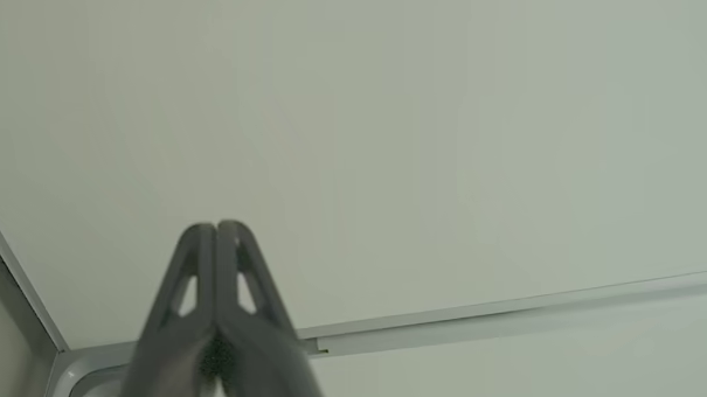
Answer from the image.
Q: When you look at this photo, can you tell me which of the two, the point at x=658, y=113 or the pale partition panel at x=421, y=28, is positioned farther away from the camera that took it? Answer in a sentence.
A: Between the point at x=658, y=113 and the pale partition panel at x=421, y=28, the object deeper in the scene is the point at x=658, y=113.
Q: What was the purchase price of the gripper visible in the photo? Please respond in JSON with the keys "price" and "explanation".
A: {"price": null, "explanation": "The price of the gripper cannot be determined from the photo."}
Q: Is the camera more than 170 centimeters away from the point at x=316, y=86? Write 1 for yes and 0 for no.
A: 0
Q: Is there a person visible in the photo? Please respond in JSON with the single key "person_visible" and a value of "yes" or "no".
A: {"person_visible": "no"}
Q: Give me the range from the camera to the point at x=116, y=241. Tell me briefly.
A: The point at x=116, y=241 is at a depth of 78.1 centimeters.
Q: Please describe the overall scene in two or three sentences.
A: A large, plain, pale surface fills most of the view, with a slanted strip or rail running along its lower edge and another pale surface beneath it. Two dark grey gripper fingers extend upward from the bottom of the image, with their tips close together. Part of a rounded grey edge is visible in the lower left corner.
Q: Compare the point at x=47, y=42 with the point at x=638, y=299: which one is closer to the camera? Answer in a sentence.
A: For the point at x=47, y=42 versus the point at x=638, y=299, closer to the camera is the point at x=47, y=42.
